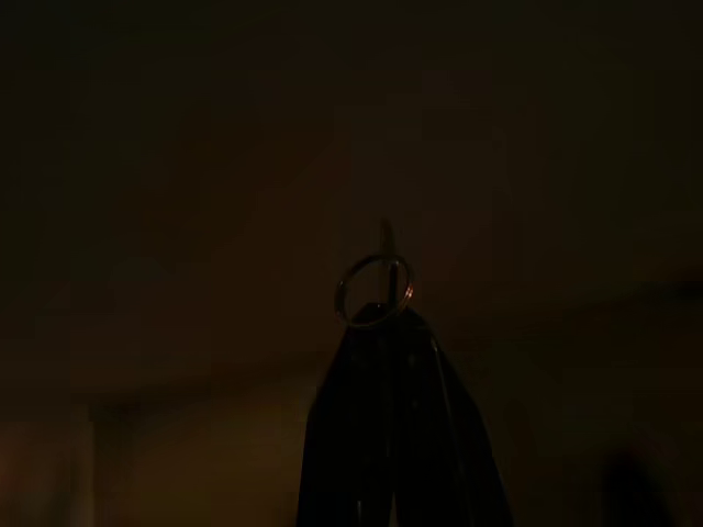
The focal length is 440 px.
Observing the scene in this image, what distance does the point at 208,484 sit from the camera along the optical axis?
0.71 m

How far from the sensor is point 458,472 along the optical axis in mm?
65

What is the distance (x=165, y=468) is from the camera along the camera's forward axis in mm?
722

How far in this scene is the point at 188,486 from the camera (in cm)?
71.4

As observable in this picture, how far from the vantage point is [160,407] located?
0.74m

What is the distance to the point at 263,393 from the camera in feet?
2.43

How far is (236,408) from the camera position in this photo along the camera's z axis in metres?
0.74

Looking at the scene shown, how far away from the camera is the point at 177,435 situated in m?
0.73
